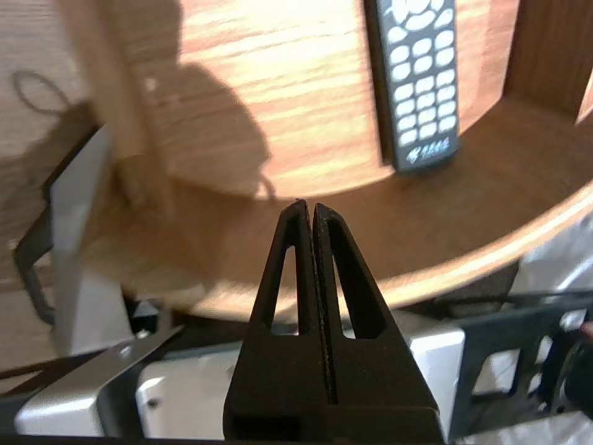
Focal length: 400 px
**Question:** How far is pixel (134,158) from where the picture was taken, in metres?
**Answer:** 0.198

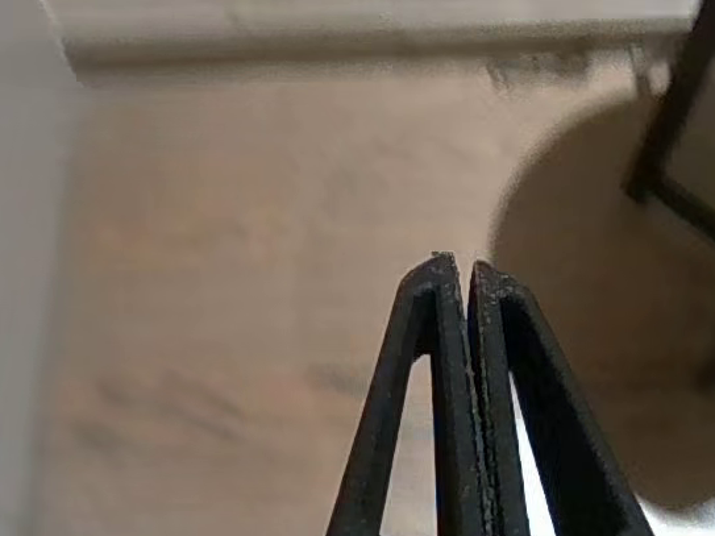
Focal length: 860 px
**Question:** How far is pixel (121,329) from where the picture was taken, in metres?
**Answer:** 0.907

